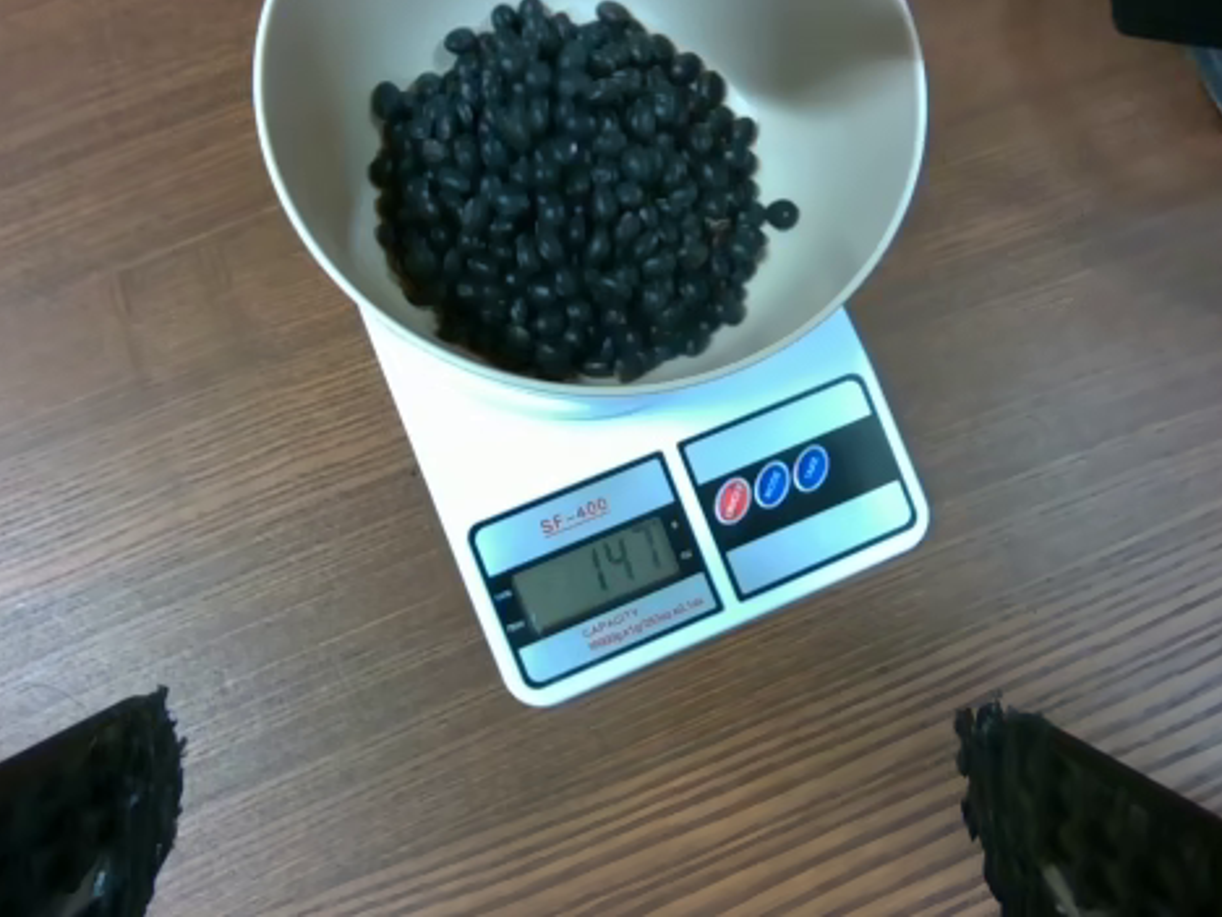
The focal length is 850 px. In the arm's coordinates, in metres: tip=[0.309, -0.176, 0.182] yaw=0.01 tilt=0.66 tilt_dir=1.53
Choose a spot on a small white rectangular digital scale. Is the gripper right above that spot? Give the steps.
Small white rectangular digital scale: pixel (651, 523)
Spot straight below the gripper: (563, 669)
Error right in the picture ≈ 0.027 m
Error up in the picture ≈ 0.047 m
Picture right, in the arm's axes = (cos(yaw), sin(yaw)) = (cos(0.01), sin(0.01)) = (1.000, 0.010)
Picture up, in the arm's axes = (-sin(yaw), cos(yaw)) = (-0.010, 1.000)
Move = error right × picture right + error up × picture up = 0.027 × (1.000, 0.010) + 0.047 × (-0.010, 1.000) = (0.027, 0.047) m
Target = tip + move = (0.309, -0.176) + (0.027, 0.047) = (0.336, -0.129) m
Distance to move = √(0.027² + 0.047²) = 0.054 m
Lined up (within 0.02 m)? 0.054 ≥ 0.02, so no
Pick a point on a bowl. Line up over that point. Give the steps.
Bowl: pixel (808, 43)
Spot straight below the gripper: (563, 669)
Error right in the picture ≈ 0.069 m
Error up in the picture ≈ 0.185 m
Picture right, in the arm's axes = (cos(yaw), sin(yaw)) = (cos(0.01), sin(0.01)) = (1.000, 0.010)
Picture up, in the arm's axes = (-sin(yaw), cos(yaw)) = (-0.010, 1.000)
Move = error right × picture right + error up × picture up = 0.069 × (1.000, 0.010) + 0.185 × (-0.010, 1.000) = (0.067, 0.186) m
Target = tip + move = (0.309, -0.176) + (0.067, 0.186) = (0.376, 0.010) m
Distance to move = √(0.067² + 0.186²) = 0.198 m
Lined up before moving (within 0.02 m)? 0.198 ≥ 0.02, so no
